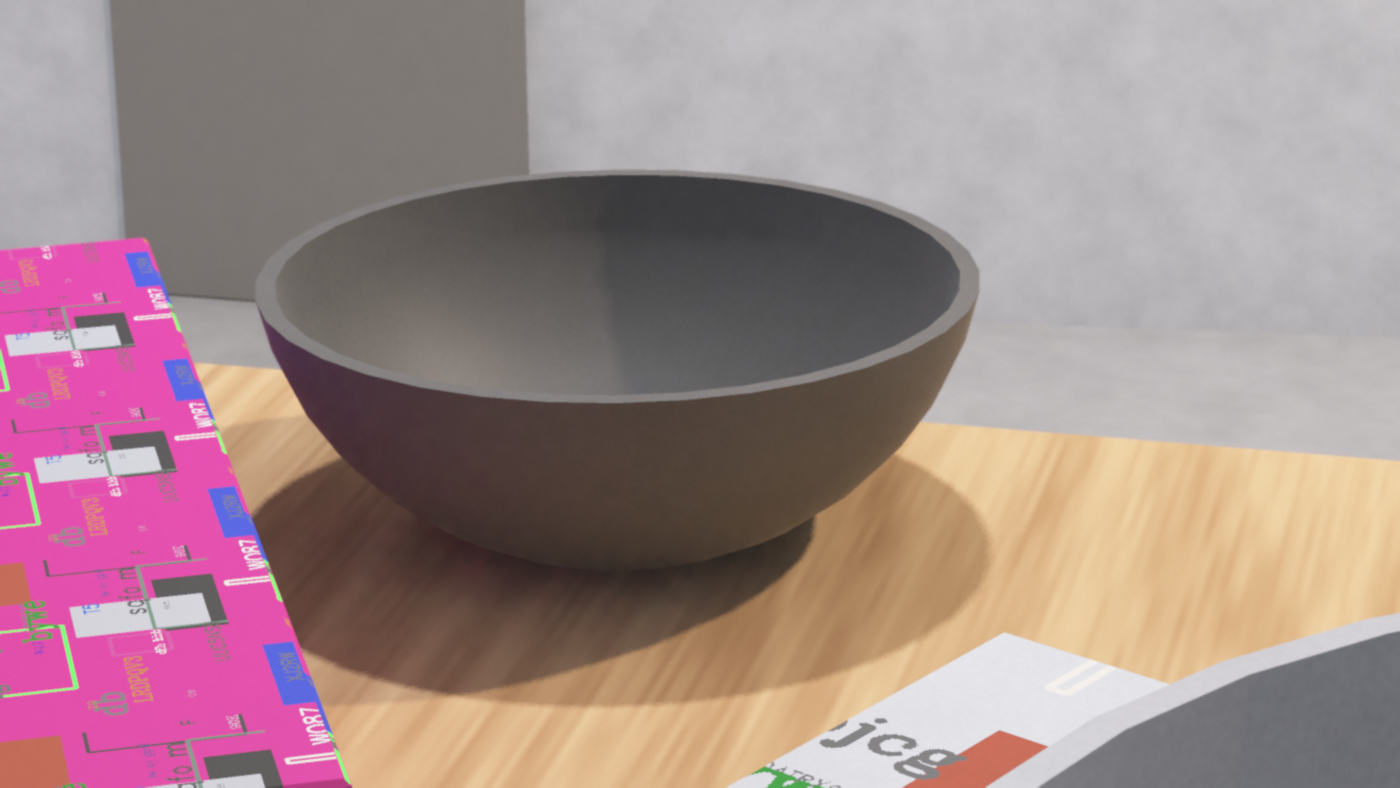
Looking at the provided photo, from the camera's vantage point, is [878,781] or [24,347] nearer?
[878,781]

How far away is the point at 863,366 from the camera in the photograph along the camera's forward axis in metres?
0.511

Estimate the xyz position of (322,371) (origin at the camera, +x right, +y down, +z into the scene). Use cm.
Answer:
(-5.4, -0.3, 51.8)

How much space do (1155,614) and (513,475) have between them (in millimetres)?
96

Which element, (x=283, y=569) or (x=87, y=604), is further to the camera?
(x=283, y=569)

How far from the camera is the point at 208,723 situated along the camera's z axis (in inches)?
16.22

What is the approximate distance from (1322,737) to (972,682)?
137 millimetres

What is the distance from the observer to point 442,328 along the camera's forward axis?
1.926 ft

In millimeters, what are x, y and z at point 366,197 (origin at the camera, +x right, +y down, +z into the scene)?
(-273, -161, 2966)

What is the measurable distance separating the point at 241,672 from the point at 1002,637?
0.091 metres

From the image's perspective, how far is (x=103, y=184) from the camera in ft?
9.942

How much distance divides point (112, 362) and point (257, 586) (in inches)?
3.43

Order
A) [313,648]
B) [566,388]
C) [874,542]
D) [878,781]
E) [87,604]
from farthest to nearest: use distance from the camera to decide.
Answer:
1. [566,388]
2. [874,542]
3. [313,648]
4. [87,604]
5. [878,781]

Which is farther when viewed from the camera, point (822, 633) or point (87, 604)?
point (822, 633)

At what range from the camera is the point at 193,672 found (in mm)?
425

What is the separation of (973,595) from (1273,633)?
0.044m

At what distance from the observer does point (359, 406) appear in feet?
1.692

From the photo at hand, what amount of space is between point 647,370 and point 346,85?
237.1 centimetres

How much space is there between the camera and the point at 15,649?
1.416ft

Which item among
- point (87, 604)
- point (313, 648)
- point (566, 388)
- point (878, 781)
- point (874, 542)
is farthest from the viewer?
point (566, 388)

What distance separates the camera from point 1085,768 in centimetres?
26.8

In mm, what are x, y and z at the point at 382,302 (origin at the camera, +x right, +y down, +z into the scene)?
(-51, -15, 580)

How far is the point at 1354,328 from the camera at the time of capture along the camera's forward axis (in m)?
2.925
